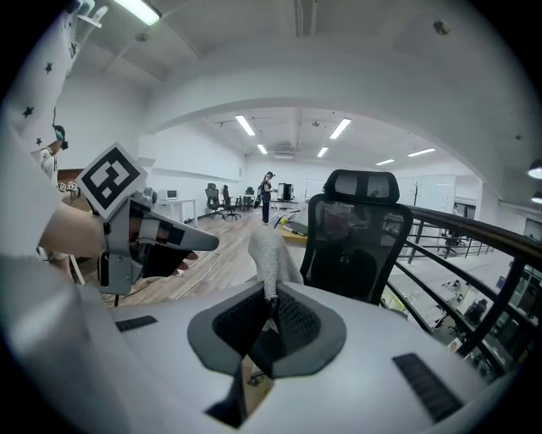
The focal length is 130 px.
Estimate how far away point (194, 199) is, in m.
2.920
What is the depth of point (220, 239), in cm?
248.3
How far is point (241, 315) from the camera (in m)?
0.071
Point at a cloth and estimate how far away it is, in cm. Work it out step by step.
Pixel: (269, 253)
Endpoints: (255, 267), (289, 252)
Span in pixels = √((289 - 255)² + (267 - 252)²) = 37 px
Actual span ≈ 3.5 cm
Distance from the camera = focal length · actual span / span in pixels = 130 · 3.5 / 37 = 12.3 cm
